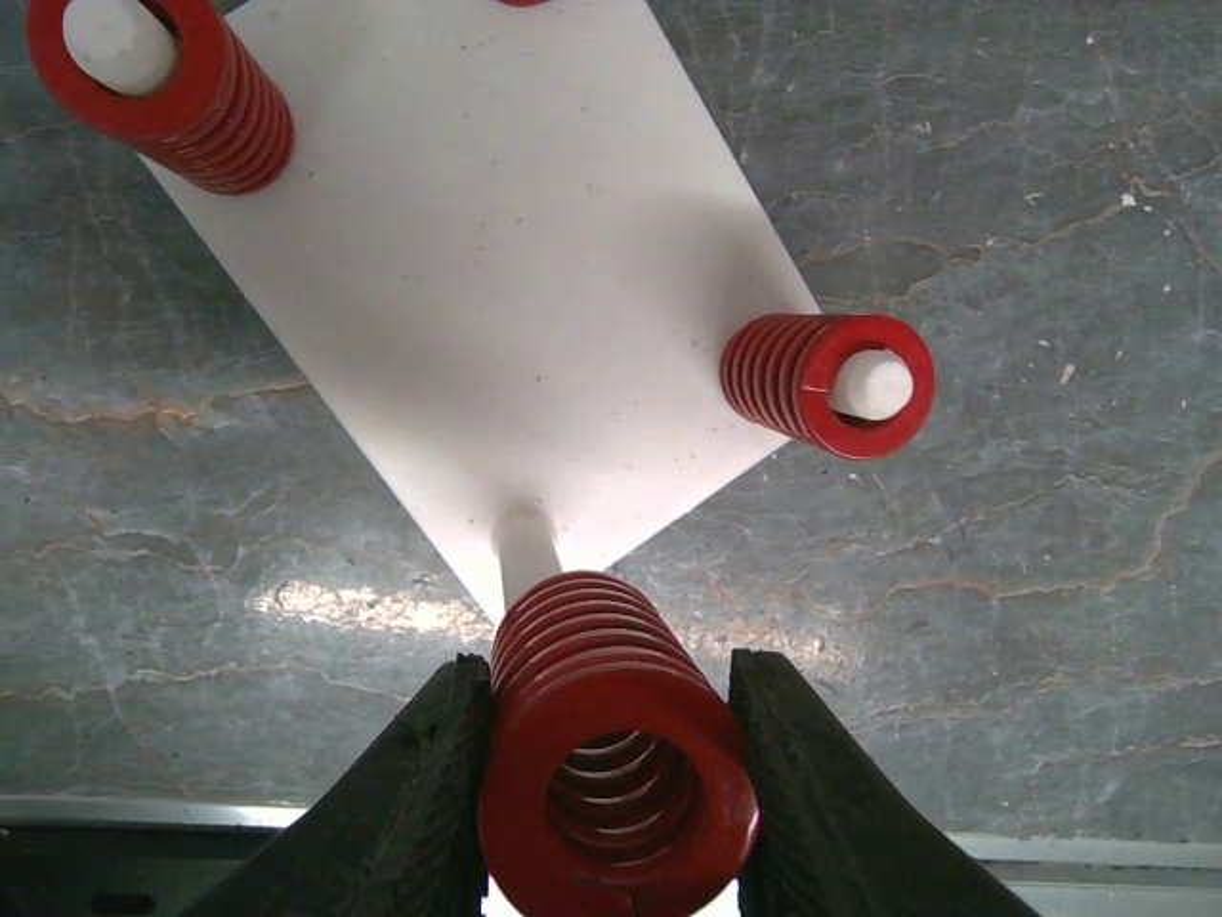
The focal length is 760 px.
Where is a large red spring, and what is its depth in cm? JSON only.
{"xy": [617, 807], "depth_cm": 9.5}
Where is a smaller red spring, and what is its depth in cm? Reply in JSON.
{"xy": [783, 362], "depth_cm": 16.1}
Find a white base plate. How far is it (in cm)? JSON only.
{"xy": [510, 247], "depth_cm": 18.7}
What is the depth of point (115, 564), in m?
0.199
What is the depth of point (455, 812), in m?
0.079
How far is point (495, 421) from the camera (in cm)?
19.5
